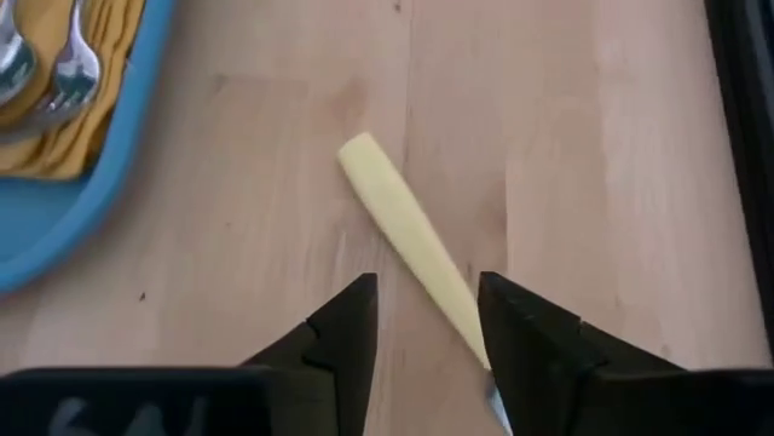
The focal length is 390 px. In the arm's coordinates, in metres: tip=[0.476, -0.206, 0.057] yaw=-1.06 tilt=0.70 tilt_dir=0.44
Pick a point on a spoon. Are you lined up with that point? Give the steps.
Spoon: pixel (15, 55)
Spot straight below the gripper: (404, 310)
Offset right in the image ≈ -0.168 m
Offset up in the image ≈ 0.100 m
Image right, in the arm's axes = (cos(yaw), sin(yaw)) = (cos(-1.06), sin(-1.06)) = (0.489, -0.872)
Image up, in the arm's axes = (-sin(yaw), cos(yaw)) = (0.872, 0.489)
Move = offset right * image right + offset up * image up = -0.168 * (0.489, -0.872) + 0.100 * (0.872, 0.489) = (0.005, 0.195) m
Target = tip + move = (0.476, -0.206) + (0.005, 0.195) = (0.481, -0.011) m
Distance to move = sqrt(0.005^2 + 0.195^2) = 0.195 m
Lined up (within 0.02 m)? 0.195 >= 0.02, so no
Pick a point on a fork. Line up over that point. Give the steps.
Fork: pixel (76, 73)
Spot straight below the gripper: (404, 310)
Offset right in the image ≈ -0.142 m
Offset up in the image ≈ 0.094 m
Image right, in the arm's axes = (cos(yaw), sin(yaw)) = (cos(-1.06), sin(-1.06)) = (0.489, -0.872)
Image up, in the arm's axes = (-sin(yaw), cos(yaw)) = (0.872, 0.489)
Move = offset right * image right + offset up * image up = -0.142 * (0.489, -0.872) + 0.094 * (0.872, 0.489) = (0.013, 0.170) m
Target = tip + move = (0.476, -0.206) + (0.013, 0.170) = (0.489, -0.036) m
Distance to move = sqrt(0.013^2 + 0.170^2) = 0.170 m
Already lined up (within 0.02 m)? 0.170 >= 0.02, so no
